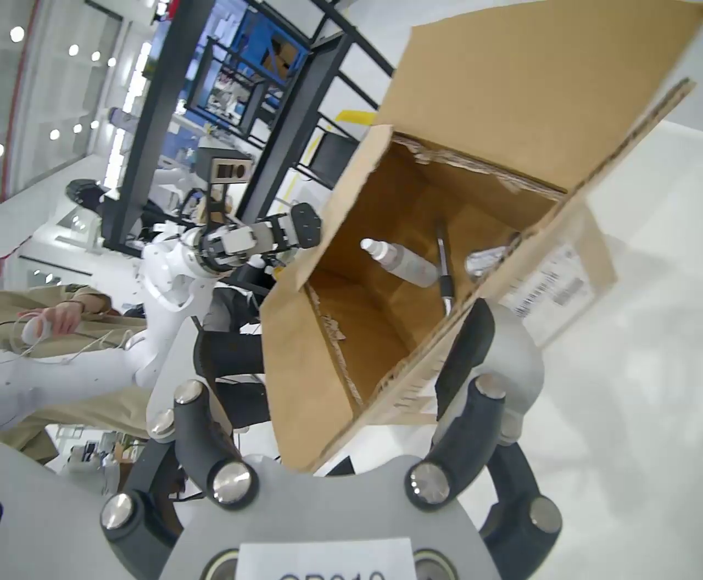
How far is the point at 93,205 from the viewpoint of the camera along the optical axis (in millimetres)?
1217

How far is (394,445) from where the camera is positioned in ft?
1.267

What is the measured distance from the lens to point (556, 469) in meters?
0.235

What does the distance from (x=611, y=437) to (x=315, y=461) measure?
0.268 meters

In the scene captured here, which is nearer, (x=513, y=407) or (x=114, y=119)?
(x=513, y=407)

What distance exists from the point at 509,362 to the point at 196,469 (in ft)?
0.286

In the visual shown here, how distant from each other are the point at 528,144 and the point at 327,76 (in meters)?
0.647

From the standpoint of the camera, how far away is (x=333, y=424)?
0.855 feet

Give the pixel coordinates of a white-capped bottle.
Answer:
(405, 265)

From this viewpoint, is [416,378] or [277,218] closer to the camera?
[416,378]

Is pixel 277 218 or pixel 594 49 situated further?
pixel 277 218

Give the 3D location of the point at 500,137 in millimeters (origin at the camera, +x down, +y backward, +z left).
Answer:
(-115, -199, -123)

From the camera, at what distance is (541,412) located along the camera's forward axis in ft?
0.847

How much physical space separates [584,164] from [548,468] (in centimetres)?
27.1

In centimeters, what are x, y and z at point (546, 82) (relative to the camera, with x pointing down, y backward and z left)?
(-14.2, -17.2, -14.4)

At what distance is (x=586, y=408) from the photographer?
0.230 m

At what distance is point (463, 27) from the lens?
24.8 centimetres

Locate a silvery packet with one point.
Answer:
(486,259)

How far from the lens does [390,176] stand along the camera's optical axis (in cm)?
42.3
